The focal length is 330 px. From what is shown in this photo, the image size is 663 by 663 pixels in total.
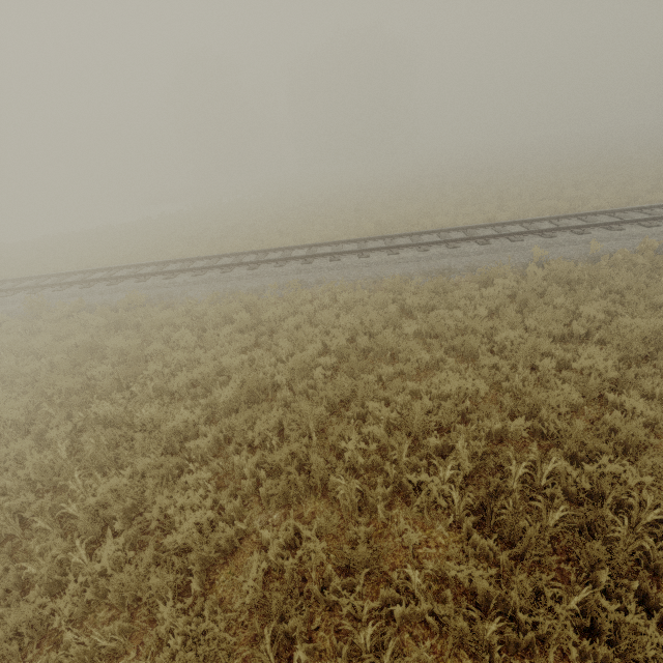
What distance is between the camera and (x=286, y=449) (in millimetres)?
4949

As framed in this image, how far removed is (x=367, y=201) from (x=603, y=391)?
68.2 feet

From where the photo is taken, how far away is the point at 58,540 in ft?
15.0

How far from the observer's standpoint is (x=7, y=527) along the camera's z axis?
4.89 m

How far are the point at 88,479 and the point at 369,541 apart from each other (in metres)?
4.26

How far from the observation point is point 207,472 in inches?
200

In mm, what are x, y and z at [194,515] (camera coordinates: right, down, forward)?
(-1745, 2338, 4215)

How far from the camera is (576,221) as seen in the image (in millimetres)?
12828

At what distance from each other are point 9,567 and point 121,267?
13591 mm

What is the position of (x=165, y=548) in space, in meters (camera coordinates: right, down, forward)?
(-2.26, 2.95, 4.51)

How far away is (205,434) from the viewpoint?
614 cm

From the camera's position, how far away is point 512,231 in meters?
12.0

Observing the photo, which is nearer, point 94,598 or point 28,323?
point 94,598

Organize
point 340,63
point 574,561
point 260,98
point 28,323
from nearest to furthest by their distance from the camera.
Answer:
point 574,561 < point 28,323 < point 340,63 < point 260,98

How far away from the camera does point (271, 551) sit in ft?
13.5

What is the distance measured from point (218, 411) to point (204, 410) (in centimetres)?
42

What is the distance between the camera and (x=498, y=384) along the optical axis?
21.5 ft

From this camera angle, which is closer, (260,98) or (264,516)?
(264,516)

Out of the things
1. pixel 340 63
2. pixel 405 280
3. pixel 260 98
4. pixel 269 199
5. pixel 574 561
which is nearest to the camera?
pixel 574 561

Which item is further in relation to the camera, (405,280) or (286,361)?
(405,280)
